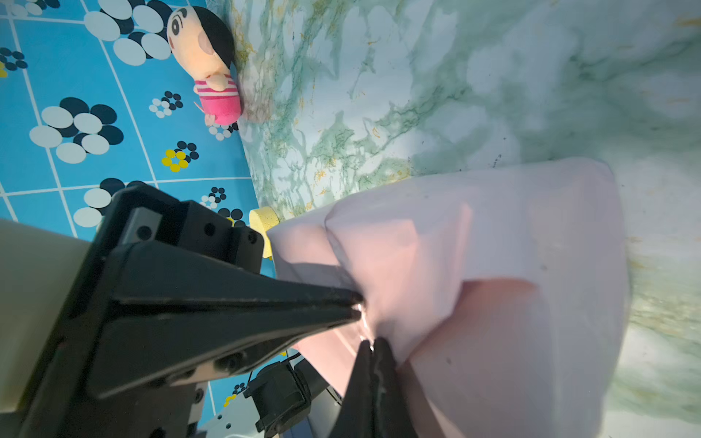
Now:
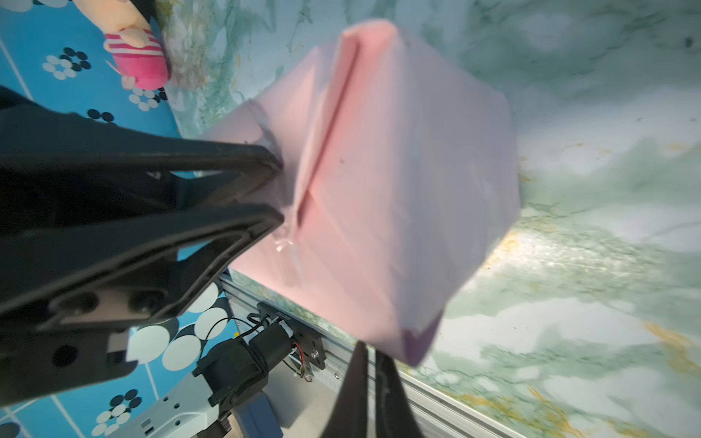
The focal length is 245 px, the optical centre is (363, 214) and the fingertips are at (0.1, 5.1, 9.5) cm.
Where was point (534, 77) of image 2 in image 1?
[653, 145]
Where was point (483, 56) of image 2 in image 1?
[580, 116]
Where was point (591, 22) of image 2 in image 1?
out of view
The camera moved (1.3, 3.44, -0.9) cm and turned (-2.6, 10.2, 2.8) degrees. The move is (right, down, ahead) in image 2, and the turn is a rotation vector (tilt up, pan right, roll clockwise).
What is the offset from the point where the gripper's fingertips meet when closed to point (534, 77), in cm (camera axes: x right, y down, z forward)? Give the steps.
In image 1: (653, 145)
Lens distortion: small, but non-square pixels can throw off triangulation
Depth: about 14.6 cm
Right of the camera: about 10.1 cm
Down from the camera: about -7.6 cm
Offset = (right, down, depth) - fingertips = (10.1, -7.6, 14.6) - (0.1, 5.1, 9.5) = (10.0, -12.7, 5.1) cm
Would closing now pinch that exact spot? no
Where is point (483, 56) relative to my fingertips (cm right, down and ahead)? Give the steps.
In image 1: (580, 116)
Lens distortion: small, but non-square pixels can throw off triangulation
Depth: about 15.9 cm
Right of the camera: about 7.7 cm
Down from the camera: about -9.6 cm
Offset = (right, down, depth) - fingertips = (7.7, -9.6, 15.9) - (0.1, 5.1, 9.5) = (7.6, -14.7, 6.4) cm
Would closing now pinch that exact spot? no
